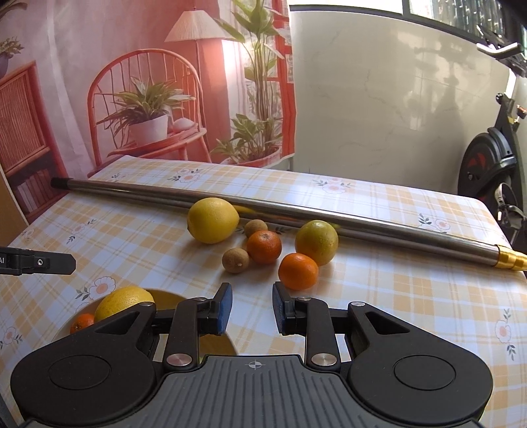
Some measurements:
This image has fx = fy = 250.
distance camera to the long steel rod = 26.8 cm
the yellow lemon at pixel (213,219)_width = 5.5 cm
the yellow lemon at pixel (213,219) distance from viewpoint = 27.0 cm
distance between the yellow lemon at pixel (213,219) and the long steel rod at pixel (352,226) = 15.9 cm
